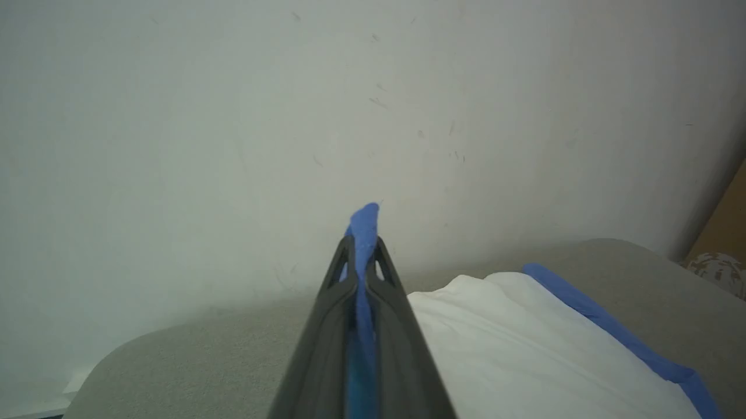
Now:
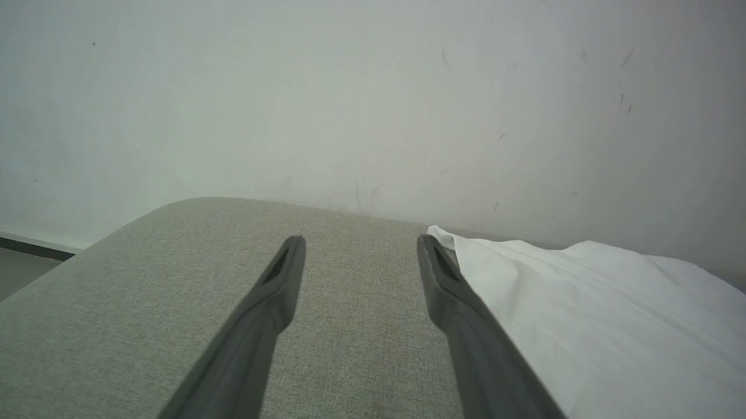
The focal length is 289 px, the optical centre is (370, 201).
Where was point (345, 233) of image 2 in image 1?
[281, 343]
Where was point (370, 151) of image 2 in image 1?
[279, 246]
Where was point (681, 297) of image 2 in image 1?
[520, 308]
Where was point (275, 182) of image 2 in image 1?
[198, 297]
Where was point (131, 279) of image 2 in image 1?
out of view
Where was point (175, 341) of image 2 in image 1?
out of view
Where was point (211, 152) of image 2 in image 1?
[121, 293]
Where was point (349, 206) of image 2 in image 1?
[276, 292]
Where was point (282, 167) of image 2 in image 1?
[201, 283]
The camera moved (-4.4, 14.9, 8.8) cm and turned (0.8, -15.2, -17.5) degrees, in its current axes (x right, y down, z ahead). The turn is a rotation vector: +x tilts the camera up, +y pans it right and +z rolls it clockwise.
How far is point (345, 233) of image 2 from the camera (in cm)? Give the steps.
In image 1: (281, 343)
Lens distortion: small
Corrected for the turn = (281, 343) rotated by (-0.8, 15.2, 17.5) degrees = (322, 319)
Parallax in y = 319 − 233 = 86 px
Pixels from centre = 319 − 201 = 118 px
Depth = (focal length × move down − pixels from centre × move ahead) / parallax = (289 × 14.9 − 118 × 8.8) / 86 = (4306.1 − 1038.4) / 86 = 3267.7 / 86 = 38.0 cm
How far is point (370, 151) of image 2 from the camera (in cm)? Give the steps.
In image 1: (279, 246)
Lens distortion: small
Corrected for the turn = (279, 246) rotated by (-0.8, 15.2, 17.5) degrees = (348, 231)
Parallax in y = 231 − 151 = 80 px
Pixels from centre = 231 − 201 = 30 px
Depth = (focal length × move down − pixels from centre × move ahead) / parallax = (289 × 14.9 − 30 × 8.8) / 80 = (4306.1 − 264) / 80 = 4042.1 / 80 = 50.5 cm
